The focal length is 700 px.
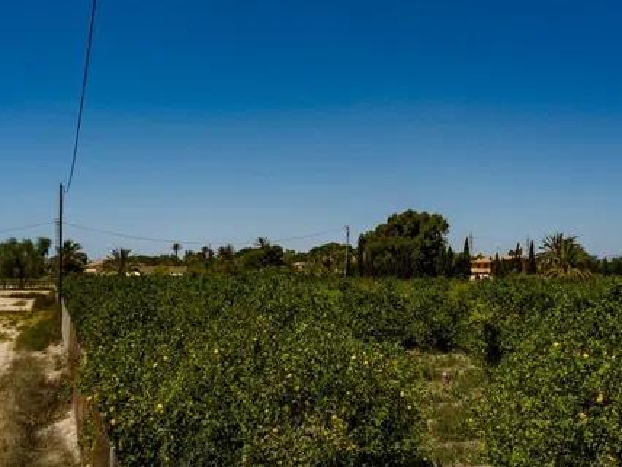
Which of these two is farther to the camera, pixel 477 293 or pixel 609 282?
pixel 477 293

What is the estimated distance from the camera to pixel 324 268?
79962 millimetres

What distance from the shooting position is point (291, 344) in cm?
796

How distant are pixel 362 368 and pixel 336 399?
0.50m

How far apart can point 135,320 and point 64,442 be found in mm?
2949

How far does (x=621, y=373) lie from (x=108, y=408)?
5211 mm

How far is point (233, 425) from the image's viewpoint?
6692mm

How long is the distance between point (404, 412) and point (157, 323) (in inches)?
304

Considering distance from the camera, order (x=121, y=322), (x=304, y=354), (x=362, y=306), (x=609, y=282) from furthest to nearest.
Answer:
1. (x=362, y=306)
2. (x=609, y=282)
3. (x=121, y=322)
4. (x=304, y=354)

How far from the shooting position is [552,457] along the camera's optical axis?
562 centimetres

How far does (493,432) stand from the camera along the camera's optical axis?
641 centimetres

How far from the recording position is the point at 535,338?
9049 mm

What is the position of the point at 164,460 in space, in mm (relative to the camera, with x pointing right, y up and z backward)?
(-1407, -2187, -6787)

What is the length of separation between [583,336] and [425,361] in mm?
10630

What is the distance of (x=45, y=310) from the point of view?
46.2 m

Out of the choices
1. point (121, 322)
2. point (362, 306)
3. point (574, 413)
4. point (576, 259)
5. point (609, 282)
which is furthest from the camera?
point (576, 259)

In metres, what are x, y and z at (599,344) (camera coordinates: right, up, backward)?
(3.16, -1.21, -7.64)

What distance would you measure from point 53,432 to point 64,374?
19.6ft

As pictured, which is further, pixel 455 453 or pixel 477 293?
pixel 477 293

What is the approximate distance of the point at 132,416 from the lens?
7126 mm

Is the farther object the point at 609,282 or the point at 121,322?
the point at 609,282

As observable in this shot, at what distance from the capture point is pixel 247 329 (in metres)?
9.52

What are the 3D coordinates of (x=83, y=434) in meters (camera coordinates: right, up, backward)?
(-3.24, -2.86, -10.05)
